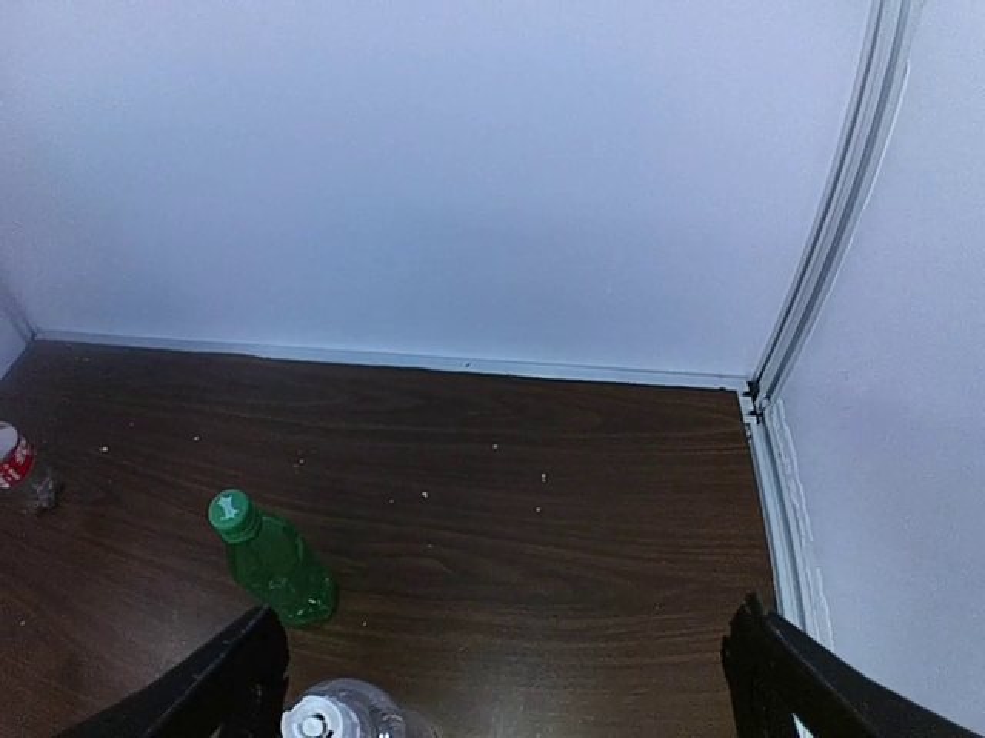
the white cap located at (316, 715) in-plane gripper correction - Left 8.4 cm / down 13.2 cm
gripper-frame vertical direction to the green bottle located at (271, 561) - Down
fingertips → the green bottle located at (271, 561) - 27.5 cm
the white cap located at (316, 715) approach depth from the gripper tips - 4.6 cm
